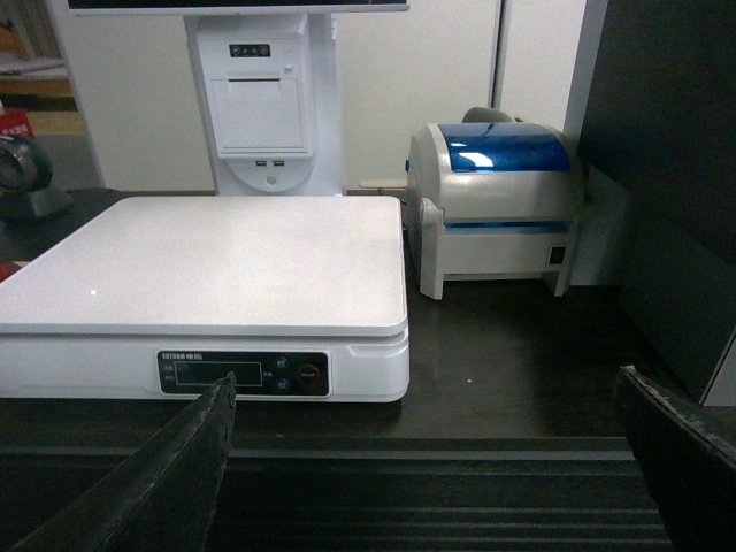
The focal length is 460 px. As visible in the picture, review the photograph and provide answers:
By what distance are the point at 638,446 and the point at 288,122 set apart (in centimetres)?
57.4

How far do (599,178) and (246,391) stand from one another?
1.375ft

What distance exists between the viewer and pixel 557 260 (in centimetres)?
52.5

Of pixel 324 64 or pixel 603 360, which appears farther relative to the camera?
pixel 324 64

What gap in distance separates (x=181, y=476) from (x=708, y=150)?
360mm

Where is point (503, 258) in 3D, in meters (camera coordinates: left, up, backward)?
(-0.142, 0.031, -0.520)

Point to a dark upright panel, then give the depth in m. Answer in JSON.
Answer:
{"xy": [666, 173], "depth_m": 0.349}

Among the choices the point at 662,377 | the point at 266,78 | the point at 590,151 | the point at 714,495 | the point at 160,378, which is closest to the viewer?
the point at 714,495

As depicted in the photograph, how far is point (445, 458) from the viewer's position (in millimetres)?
376

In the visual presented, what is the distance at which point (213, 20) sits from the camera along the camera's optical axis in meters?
0.54

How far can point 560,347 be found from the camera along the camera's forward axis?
0.47 meters

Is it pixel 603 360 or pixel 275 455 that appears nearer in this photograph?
pixel 275 455

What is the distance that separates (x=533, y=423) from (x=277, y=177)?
18.11 inches

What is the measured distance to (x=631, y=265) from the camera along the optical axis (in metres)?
0.51

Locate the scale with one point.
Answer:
(219, 259)

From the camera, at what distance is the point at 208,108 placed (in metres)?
0.59

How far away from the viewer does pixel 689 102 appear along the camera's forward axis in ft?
1.06

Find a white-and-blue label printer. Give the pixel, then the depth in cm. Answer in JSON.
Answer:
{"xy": [493, 208], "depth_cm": 49.1}

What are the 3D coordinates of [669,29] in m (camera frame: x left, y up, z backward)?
(-0.217, 0.190, -0.343)

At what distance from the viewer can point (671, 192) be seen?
345mm
